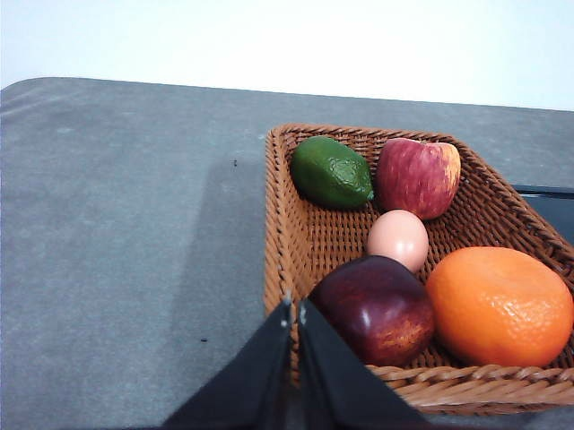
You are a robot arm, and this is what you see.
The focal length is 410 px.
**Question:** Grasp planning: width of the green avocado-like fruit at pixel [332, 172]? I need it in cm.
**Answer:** 5.8 centimeters

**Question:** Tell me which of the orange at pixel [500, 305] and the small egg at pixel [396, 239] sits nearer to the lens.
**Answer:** the orange

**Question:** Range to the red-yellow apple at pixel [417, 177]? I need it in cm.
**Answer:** 33.4 centimeters

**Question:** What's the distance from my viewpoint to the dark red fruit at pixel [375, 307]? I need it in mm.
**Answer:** 199 millimeters

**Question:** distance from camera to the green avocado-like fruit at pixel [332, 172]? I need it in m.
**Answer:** 0.349 meters

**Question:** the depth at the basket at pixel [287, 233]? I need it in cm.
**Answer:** 25.8 centimeters

